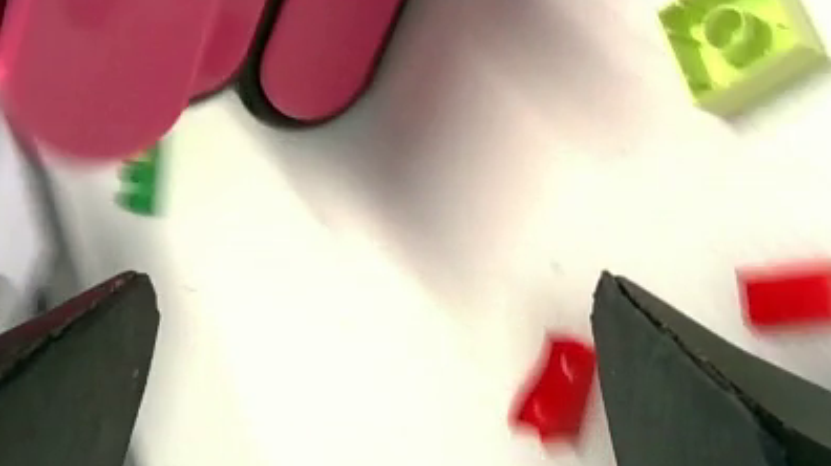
(1) If someone said the lime brick at pixel (743,34) is to the right of the small green brick at pixel (139,181) in this photo, would they be right?
A: no
B: yes
Solution: B: yes
(2) Which direction should the lime brick at pixel (743,34) be pushed, away from the camera or toward the camera, so it ends up the same distance from the lens as the small green brick at pixel (139,181)?
A: away from the camera
B: toward the camera
Solution: A: away from the camera
(3) Which image half, right or left, should the arm drop a lid in so it is on the other side from the lime brick at pixel (743,34)?
A: left
B: right
Solution: A: left
(4) Turning the image 90 degrees counterclockwise, in which half would the small green brick at pixel (139,181) land, bottom or top?
A: top
B: bottom
Solution: B: bottom
(5) Suppose the image is rotated 180 degrees. Which of the lime brick at pixel (743,34) or the small green brick at pixel (139,181) would end up nearer the top edge?
A: the lime brick
B: the small green brick
Solution: B: the small green brick
